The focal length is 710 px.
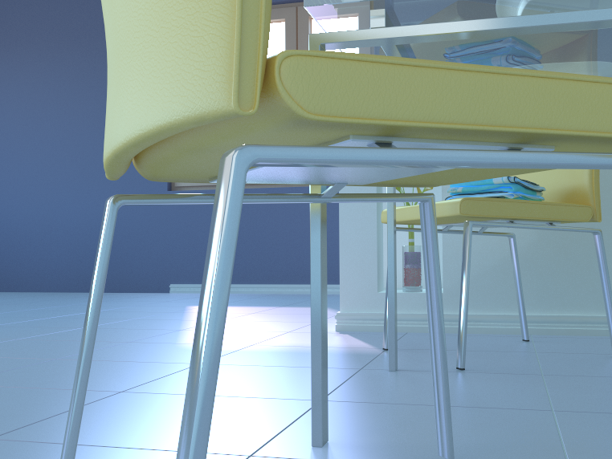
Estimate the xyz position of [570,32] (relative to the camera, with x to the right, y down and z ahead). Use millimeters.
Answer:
(388, -289, 1034)

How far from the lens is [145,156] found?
2.04ft

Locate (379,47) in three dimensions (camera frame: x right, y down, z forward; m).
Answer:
(0.11, -0.28, 1.11)

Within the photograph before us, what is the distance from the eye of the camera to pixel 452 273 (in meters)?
2.29

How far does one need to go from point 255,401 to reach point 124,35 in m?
0.83

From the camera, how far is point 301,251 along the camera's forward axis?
15.5 feet

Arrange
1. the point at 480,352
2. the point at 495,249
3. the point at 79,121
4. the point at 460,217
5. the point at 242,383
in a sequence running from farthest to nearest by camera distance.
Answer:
the point at 79,121, the point at 495,249, the point at 480,352, the point at 460,217, the point at 242,383

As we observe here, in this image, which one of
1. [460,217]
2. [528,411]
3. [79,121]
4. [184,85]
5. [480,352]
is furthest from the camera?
[79,121]

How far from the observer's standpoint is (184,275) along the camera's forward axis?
16.3 feet

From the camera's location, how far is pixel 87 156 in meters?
5.19

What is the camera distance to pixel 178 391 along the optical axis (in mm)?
1342

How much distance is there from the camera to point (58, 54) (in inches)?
208

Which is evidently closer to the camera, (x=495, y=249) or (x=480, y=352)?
(x=480, y=352)

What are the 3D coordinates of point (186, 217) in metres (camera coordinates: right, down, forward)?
(-0.82, -0.09, 4.96)

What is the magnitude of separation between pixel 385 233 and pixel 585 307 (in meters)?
0.81

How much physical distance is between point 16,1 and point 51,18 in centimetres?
34

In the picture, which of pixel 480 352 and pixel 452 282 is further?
pixel 452 282

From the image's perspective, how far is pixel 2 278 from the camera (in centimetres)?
535

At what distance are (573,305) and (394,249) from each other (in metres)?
0.91

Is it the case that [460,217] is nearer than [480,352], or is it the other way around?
[460,217]

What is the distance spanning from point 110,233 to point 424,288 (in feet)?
6.74

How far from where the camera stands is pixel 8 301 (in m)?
4.22

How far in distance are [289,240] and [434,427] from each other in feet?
12.2
